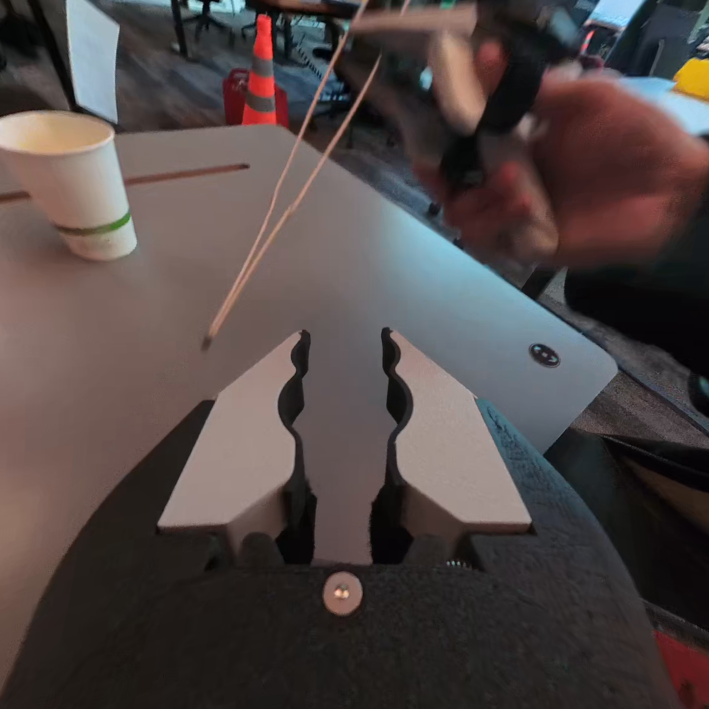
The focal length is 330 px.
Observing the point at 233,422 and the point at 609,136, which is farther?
the point at 609,136

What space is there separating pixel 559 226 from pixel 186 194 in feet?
1.549

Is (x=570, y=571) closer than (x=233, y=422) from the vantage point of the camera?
Yes

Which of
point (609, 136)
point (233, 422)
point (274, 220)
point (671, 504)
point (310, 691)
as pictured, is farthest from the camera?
point (274, 220)

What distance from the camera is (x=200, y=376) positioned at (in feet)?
0.928

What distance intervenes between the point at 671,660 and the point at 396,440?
0.268 meters

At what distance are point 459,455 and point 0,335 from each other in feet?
1.252

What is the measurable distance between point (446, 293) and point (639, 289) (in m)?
0.216

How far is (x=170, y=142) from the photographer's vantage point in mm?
566

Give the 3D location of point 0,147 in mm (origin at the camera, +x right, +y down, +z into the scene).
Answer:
(-278, -161, 261)

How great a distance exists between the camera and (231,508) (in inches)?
2.52

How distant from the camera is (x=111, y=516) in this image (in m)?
0.062

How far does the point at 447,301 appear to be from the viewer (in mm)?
405

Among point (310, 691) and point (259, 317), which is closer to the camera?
point (310, 691)

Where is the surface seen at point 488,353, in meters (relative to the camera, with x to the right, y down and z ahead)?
(0.144, 0.000, 0.358)

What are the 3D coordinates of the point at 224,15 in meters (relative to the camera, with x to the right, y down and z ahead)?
(-1.847, -4.788, 4.821)

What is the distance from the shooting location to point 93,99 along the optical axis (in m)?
1.700

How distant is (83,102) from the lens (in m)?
1.643

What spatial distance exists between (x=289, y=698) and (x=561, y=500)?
0.059m

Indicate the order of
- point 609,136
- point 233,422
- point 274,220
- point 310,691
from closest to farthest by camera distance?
point 310,691 < point 233,422 < point 609,136 < point 274,220

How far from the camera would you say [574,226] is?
0.626 ft

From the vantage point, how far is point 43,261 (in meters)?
0.340

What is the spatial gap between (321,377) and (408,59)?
0.741 feet
